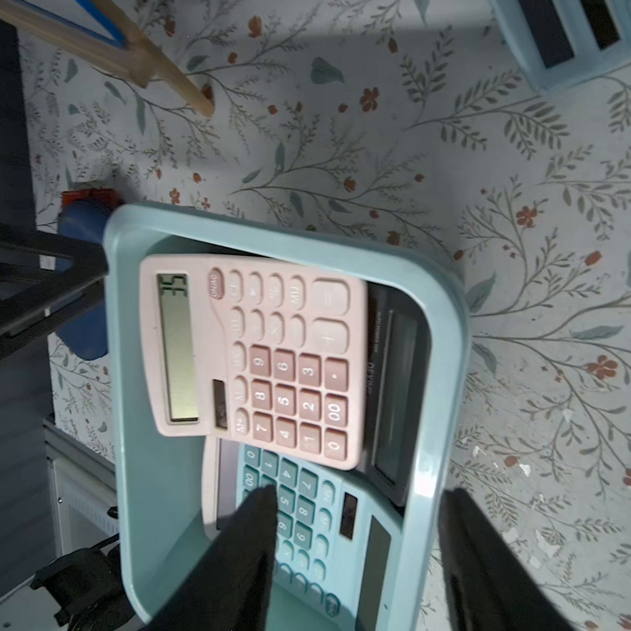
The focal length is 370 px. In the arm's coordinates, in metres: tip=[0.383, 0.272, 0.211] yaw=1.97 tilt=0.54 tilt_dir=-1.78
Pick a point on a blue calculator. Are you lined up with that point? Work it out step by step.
Blue calculator: pixel (578, 27)
Spot straight below the gripper: (429, 407)
Error right in the picture: about 0.046 m
Error up in the picture: about 0.171 m
Picture right, in the arm's axes = (cos(yaw), sin(yaw)) = (cos(1.97), sin(1.97)) = (-0.389, 0.921)
Picture up, in the arm's axes = (-sin(yaw), cos(yaw)) = (-0.921, -0.389)
Move = error right * picture right + error up * picture up = 0.046 * (-0.389, 0.921) + 0.171 * (-0.921, -0.389) = (-0.175, -0.024) m
New position = tip + move = (0.383, 0.272) + (-0.175, -0.024) = (0.208, 0.248) m
Distance to move = sqrt((-0.175)^2 + (-0.024)^2) = 0.177 m
Lined up (within 0.02 m)? 0.177 >= 0.02, so no
